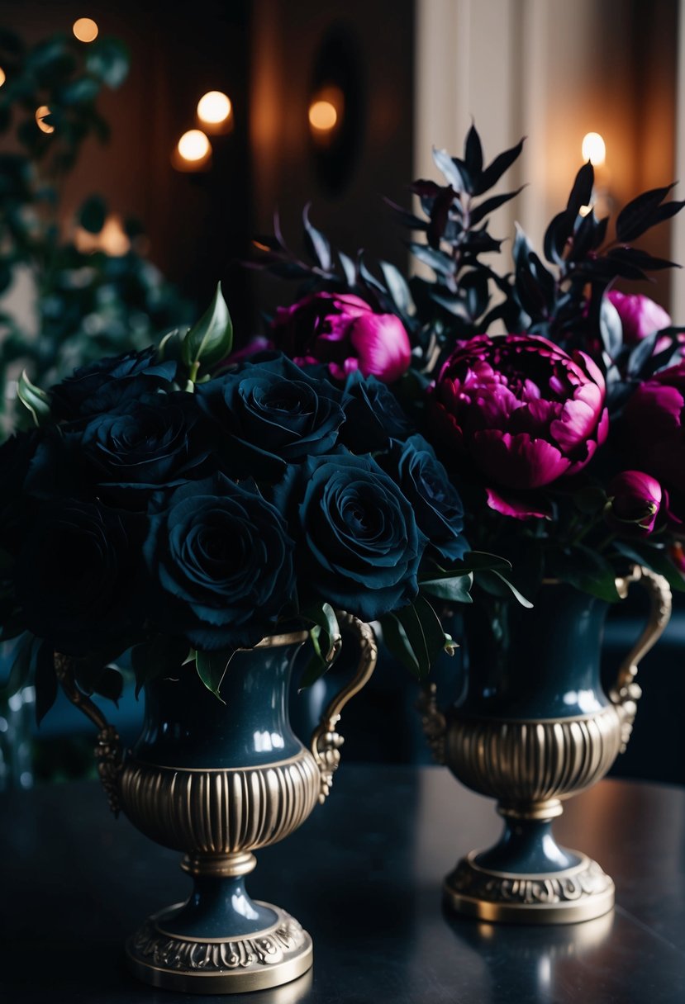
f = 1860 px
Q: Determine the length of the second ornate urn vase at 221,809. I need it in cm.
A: Estimated 20.8 centimeters.
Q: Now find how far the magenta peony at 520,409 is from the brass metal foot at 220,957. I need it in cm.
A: Approximately 38.4 centimeters.
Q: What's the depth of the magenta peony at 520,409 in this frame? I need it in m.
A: 1.155 meters or so.
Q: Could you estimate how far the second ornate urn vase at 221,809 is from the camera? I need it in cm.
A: I'd estimate 112.3 centimeters.
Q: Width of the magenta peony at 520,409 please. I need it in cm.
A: About 11.3 centimeters.
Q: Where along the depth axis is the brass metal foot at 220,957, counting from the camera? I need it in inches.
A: Maybe 44.6 inches.
